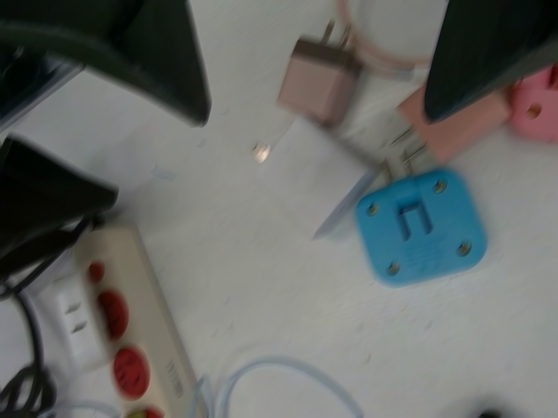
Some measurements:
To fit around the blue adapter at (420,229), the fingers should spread 6.4 centimetres.
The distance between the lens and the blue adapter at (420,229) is 21.1 centimetres.
